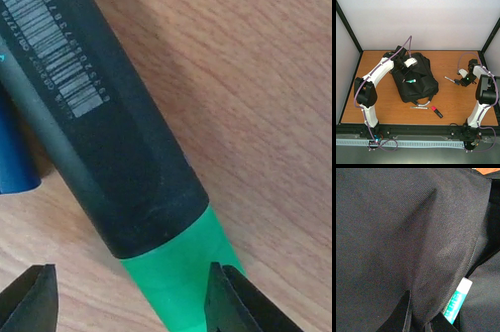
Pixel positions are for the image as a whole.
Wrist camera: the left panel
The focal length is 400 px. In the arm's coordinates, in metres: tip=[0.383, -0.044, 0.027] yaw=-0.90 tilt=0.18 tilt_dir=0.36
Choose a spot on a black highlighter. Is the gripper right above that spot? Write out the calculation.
Black highlighter: pixel (182, 281)
Going straight down, the gripper lands at: (131, 280)
Error right in the picture ≈ 0.013 m
Error up in the picture ≈ 0.000 m
Picture right, in the arm's axes = (cos(yaw), sin(yaw)) = (cos(-0.90), sin(-0.90)) = (0.622, -0.783)
Picture up, in the arm's axes = (-sin(yaw), cos(yaw)) = (0.783, 0.622)
Move = error right · picture right + error up · picture up = 0.013 · (0.622, -0.783) + 0.000 · (0.783, 0.622) = (0.008, -0.010) m
Target = tip + move = (0.383, -0.044) + (0.008, -0.010) = (0.391, -0.054) m
Length of the move = √(0.008² + (-0.010)²) = 0.013 m
Lined up (within 0.02 m)? 0.013 < 0.02, so yes
